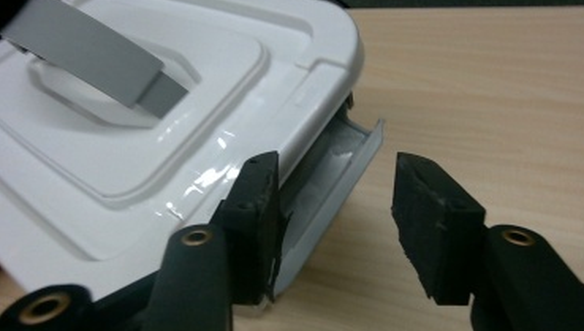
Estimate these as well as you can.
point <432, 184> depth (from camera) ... 3.1 in.
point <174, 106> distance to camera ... 6.9 in.
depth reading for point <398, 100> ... 11.6 in.
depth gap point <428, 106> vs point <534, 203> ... 2.6 in.
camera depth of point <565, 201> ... 8.4 in.
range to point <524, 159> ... 9.3 in.
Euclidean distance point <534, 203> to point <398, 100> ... 5.1 in.
